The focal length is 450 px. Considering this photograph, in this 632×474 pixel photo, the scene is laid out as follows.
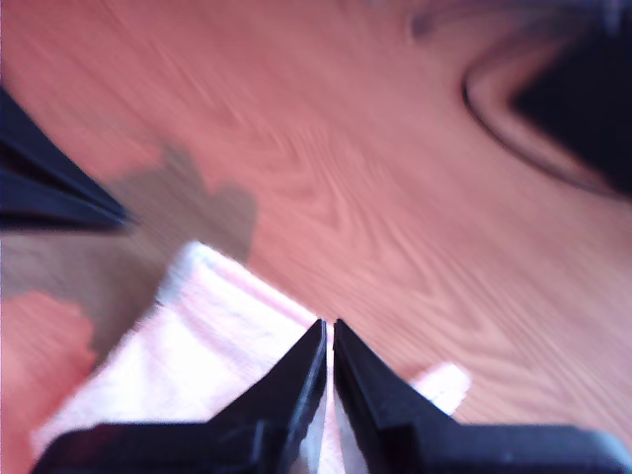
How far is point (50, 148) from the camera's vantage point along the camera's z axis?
17.2cm

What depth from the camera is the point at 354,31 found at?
1.260 feet

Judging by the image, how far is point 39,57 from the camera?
1.188ft

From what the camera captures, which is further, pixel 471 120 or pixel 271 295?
pixel 471 120

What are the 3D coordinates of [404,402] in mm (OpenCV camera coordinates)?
(15, 31, 85)

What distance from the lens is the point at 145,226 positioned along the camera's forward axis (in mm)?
295

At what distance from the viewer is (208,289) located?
0.26 m

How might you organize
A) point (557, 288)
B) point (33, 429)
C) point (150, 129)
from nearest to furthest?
1. point (33, 429)
2. point (557, 288)
3. point (150, 129)

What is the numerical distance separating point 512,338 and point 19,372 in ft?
0.93

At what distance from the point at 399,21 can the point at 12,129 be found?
32.8cm

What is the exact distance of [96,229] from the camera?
0.19 metres

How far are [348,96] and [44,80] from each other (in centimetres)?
23.8

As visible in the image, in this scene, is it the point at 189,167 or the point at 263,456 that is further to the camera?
the point at 189,167

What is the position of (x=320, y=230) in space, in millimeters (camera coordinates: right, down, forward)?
(-2, -6, 298)

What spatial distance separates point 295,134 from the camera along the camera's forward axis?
0.33 metres

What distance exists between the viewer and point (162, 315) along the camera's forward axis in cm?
26.0

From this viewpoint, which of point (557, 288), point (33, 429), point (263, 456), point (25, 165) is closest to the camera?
point (263, 456)

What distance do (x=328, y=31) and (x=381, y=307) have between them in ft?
0.81

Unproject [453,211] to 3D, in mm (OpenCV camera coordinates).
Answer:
(90, -19, 307)

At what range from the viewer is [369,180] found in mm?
317

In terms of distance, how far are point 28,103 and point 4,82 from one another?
0.03m

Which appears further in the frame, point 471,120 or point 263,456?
point 471,120
